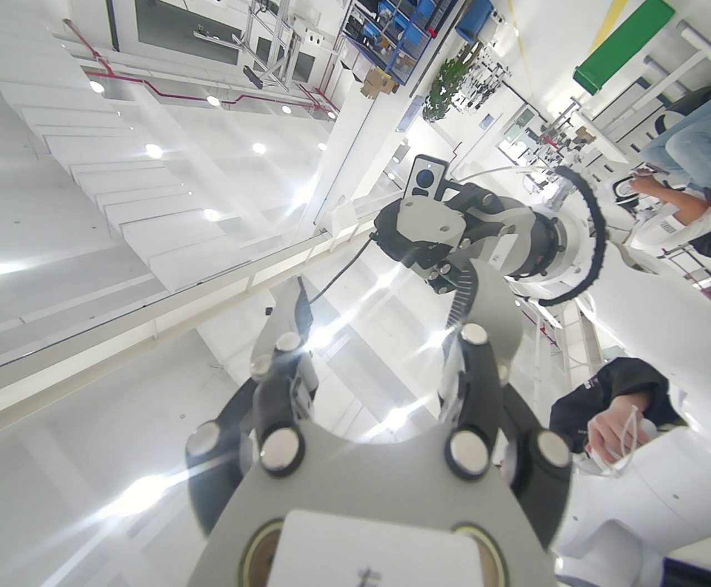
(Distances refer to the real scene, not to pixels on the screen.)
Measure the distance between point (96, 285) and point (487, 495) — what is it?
4890 mm

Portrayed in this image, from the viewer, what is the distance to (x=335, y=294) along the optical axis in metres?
5.519

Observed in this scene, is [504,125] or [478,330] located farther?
[504,125]

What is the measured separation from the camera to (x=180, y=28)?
362.1 centimetres

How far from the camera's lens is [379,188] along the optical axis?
7245 mm

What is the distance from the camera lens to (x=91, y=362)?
3.059 metres

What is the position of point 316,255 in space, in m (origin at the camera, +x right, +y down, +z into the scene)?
(-1.394, -0.431, 5.771)

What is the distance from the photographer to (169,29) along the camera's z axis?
3580 mm

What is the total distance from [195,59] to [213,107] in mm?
687

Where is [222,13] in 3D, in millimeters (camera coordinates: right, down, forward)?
(-2293, -3872, 3662)

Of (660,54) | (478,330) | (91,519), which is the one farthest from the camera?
(91,519)

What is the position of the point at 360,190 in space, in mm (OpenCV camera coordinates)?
(-386, -2019, 5939)

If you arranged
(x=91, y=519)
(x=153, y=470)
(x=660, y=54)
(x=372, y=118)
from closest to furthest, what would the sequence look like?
(x=660, y=54)
(x=91, y=519)
(x=153, y=470)
(x=372, y=118)

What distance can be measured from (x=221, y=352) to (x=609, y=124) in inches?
230.45

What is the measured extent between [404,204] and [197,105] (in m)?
6.242

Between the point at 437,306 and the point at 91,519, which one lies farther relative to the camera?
the point at 437,306

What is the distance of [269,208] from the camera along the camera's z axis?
4.970m

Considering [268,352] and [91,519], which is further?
[91,519]

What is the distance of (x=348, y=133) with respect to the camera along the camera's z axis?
515.1cm

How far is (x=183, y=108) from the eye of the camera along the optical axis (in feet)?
14.022

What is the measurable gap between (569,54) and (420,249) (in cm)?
483.4

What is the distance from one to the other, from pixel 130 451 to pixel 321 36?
22.671 feet

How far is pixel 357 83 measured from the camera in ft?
15.252
